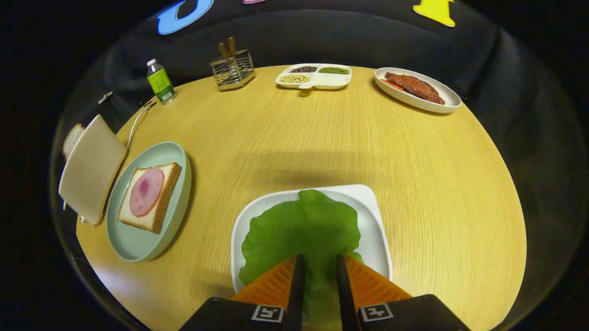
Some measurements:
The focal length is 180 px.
Along the camera's optical axis, how much farther is point 304,64 than the leafy greens at 301,230, in inches? Answer: 11.2 inches
Of the two, point 366,72 and point 418,272, which is closest to the camera? Answer: point 418,272
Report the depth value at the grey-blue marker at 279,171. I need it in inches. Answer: not in view
